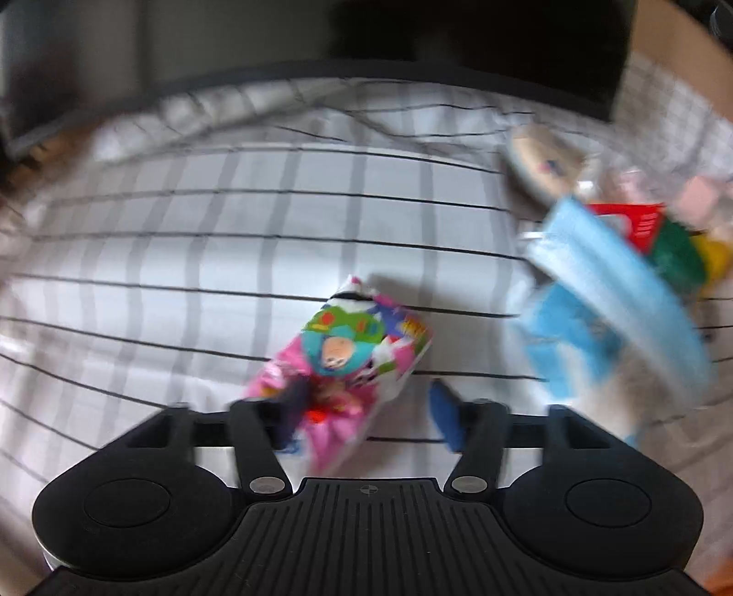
Is the colourful cartoon-print tissue pack at 353,349 or the checked cloth at 229,257 the nearer one?
Answer: the colourful cartoon-print tissue pack
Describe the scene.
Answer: A black gripper reaches in from the bottom of the view, over a white cloth with dark grid lines. A pink packet with a colourful cartoon print lies just beyond it. A blurry cluster of items, including something light blue and white, sits on the right, and a dark panel runs along the top.
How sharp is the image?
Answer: Fairly soft, with blurry edges.
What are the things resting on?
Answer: They are on a white cloth with a dark checked pattern.
Need depth of the spot at pixel 534,107 from the camera.
Answer: 32.7 cm
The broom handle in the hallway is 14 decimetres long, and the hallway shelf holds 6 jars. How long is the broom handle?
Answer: The broom handle is 14 decimetres long.
